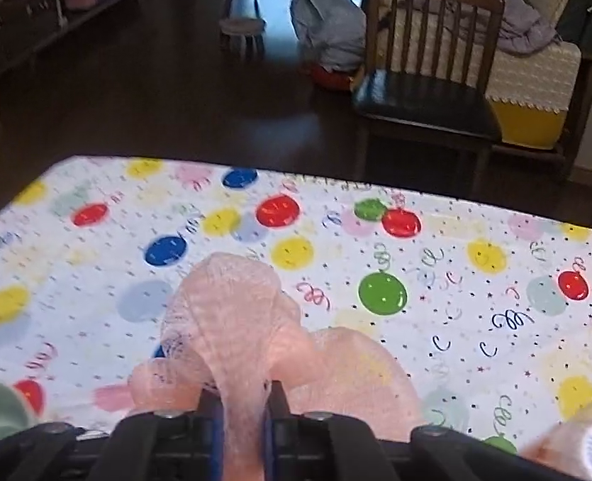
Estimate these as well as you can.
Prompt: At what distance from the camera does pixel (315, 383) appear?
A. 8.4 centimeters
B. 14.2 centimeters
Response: B

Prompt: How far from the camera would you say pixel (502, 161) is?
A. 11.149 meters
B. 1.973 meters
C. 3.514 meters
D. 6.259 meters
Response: B

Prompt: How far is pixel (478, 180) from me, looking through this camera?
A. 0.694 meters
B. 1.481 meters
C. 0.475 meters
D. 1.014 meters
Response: B

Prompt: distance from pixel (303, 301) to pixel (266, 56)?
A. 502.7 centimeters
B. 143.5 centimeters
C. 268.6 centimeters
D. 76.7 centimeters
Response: C

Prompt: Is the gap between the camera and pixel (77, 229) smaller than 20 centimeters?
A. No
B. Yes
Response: A

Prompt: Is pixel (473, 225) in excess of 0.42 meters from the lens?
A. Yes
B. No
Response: A

